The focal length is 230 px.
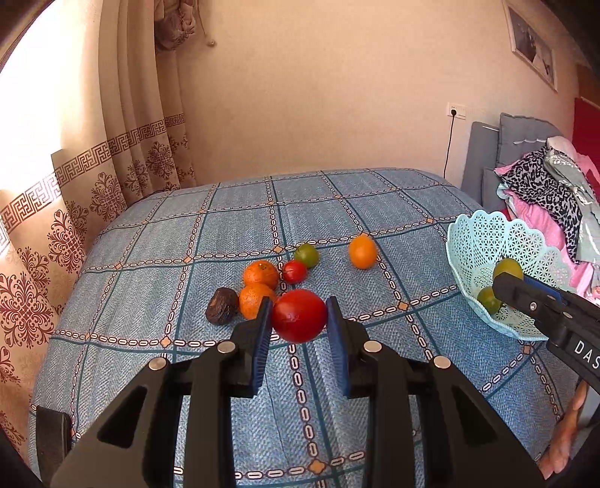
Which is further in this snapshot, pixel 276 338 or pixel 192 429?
pixel 276 338

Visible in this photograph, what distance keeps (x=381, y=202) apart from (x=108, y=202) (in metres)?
0.630

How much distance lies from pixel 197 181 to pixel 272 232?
97.9 centimetres

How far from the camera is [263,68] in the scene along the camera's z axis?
2.725ft

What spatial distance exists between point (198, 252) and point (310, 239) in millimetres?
159

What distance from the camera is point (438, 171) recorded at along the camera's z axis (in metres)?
1.242

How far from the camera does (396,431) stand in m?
0.039

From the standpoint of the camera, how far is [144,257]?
0.294 metres

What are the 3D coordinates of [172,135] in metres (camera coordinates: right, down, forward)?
(-0.579, -0.514, 0.865)

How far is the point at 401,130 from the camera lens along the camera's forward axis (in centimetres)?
107.6

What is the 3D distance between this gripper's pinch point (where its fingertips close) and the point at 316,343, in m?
0.094

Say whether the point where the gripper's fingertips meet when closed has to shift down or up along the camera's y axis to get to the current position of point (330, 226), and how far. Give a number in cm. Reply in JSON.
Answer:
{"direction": "up", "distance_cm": 6.4}

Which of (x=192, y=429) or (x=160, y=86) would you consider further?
(x=160, y=86)

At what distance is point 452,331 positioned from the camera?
19.4 centimetres

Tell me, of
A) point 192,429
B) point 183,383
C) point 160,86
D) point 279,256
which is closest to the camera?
point 192,429

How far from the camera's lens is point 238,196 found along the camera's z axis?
17.51 inches

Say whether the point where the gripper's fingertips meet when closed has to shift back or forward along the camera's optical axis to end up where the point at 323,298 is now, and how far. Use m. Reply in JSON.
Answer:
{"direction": "forward", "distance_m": 0.116}

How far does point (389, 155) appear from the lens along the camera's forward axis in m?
1.162

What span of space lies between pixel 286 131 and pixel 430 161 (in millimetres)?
898

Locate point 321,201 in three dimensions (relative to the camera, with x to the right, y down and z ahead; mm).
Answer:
(45, -82, 415)

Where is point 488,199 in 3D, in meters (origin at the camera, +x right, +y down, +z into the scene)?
(1.237, -0.302, 1.089)

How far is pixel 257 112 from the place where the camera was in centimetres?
96.0

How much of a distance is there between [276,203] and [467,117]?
1.491 meters

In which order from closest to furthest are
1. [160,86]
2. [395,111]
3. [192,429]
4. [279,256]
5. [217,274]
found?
[192,429], [217,274], [279,256], [160,86], [395,111]

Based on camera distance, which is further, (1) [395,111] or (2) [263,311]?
(1) [395,111]

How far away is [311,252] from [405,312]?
0.129m

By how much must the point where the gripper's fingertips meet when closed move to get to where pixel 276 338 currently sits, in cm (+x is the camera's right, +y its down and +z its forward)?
(-2.0, 5.4, 8.0)
